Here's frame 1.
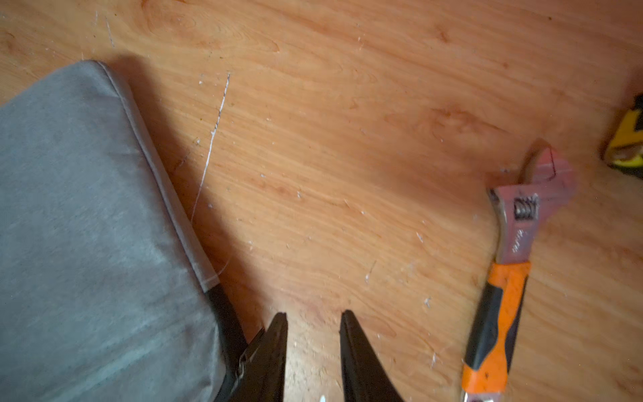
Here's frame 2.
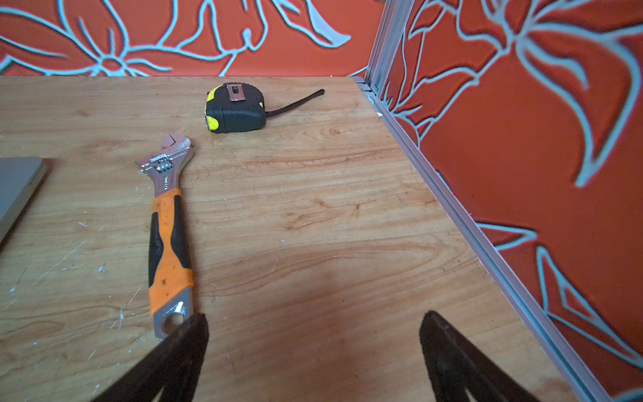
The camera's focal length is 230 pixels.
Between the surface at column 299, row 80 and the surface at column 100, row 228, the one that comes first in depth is the surface at column 100, row 228.
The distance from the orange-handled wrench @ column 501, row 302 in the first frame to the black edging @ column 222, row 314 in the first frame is 8.6in.
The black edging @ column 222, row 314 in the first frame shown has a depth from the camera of 7.2in.
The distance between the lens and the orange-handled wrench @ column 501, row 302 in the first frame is 6.8in.
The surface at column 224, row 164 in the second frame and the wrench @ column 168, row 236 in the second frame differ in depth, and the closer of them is the wrench @ column 168, row 236 in the second frame.
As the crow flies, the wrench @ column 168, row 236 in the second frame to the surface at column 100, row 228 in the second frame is 2.6in.
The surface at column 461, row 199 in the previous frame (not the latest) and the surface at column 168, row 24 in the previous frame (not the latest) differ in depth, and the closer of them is the surface at column 461, row 199 in the previous frame (not the latest).
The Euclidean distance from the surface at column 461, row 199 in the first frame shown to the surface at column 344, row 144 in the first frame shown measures 4.3in.
